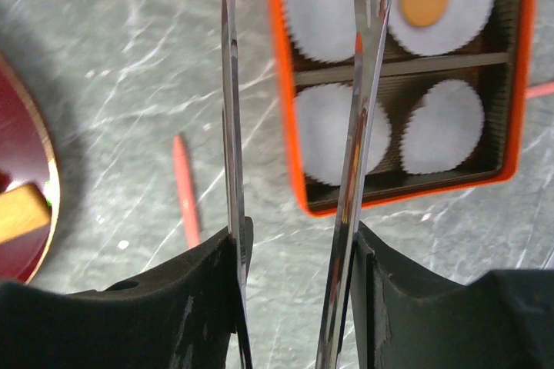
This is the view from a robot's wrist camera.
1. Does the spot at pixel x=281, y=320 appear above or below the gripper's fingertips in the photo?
below
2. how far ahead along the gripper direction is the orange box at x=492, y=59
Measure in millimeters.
173
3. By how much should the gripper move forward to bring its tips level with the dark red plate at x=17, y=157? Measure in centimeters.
9.8
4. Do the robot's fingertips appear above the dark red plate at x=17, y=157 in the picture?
no
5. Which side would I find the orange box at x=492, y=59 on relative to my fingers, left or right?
right
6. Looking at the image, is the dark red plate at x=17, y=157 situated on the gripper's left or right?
left
